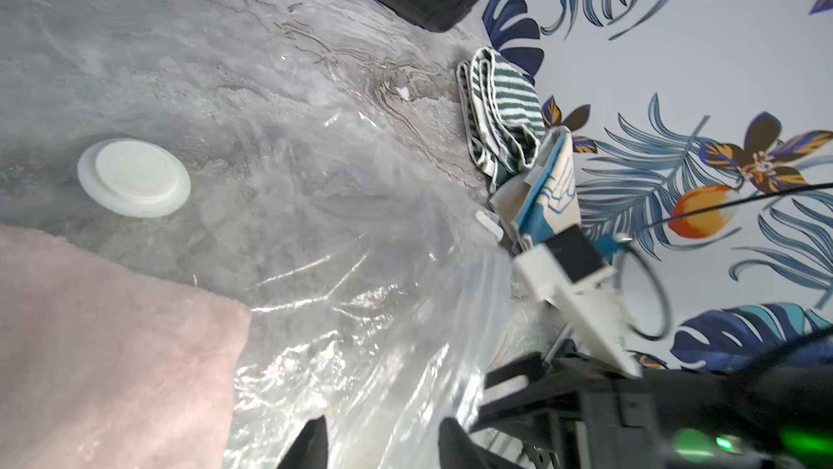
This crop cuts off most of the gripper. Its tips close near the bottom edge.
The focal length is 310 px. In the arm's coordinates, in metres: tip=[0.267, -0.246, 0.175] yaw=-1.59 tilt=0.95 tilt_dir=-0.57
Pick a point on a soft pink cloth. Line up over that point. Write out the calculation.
Soft pink cloth: at (94, 354)
Spot straight below the gripper: (250, 398)
Offset right in the picture ≈ -0.089 m
Offset up in the picture ≈ 0.026 m
Picture right, in the arm's axes = (cos(yaw), sin(yaw)) = (cos(-1.59), sin(-1.59)) = (-0.019, -1.000)
Picture up, in the arm's axes = (-sin(yaw), cos(yaw)) = (1.000, -0.019)
Move = offset right × picture right + offset up × picture up = -0.089 × (-0.019, -1.000) + 0.026 × (1.000, -0.019) = (0.028, 0.089) m
Target = tip + move = (0.267, -0.246) + (0.028, 0.089) = (0.295, -0.157) m
Distance to move = √(0.028² + 0.089²) = 0.093 m
Lined up before moving (within 0.02 m)? 0.093 ≥ 0.02, so no
